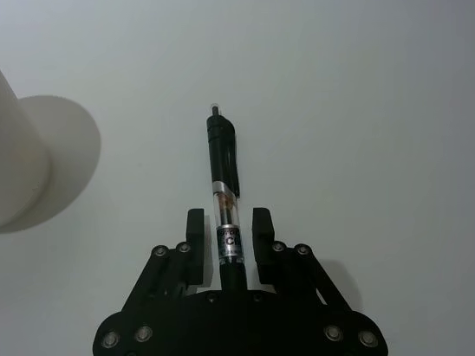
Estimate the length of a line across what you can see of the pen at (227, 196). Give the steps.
Physical span ≈ 1.3 cm
Edges: (214, 198), (237, 196)
Span in pixels = sqrt((237 - 214)^2 + (198 - 196)^2) = 23 px
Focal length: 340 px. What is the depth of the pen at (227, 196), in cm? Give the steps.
Distance = focal length * physical span / span in pixels = 340 * 1.3 / 23 = 19.2 cm
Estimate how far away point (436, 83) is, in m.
0.23
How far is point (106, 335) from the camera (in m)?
0.10
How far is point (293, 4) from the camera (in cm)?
27.4
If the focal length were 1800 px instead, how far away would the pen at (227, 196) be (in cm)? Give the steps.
Distance = focal length * physical span / span in pixels = 1800 * 1.3 / 23 = 101.7 cm
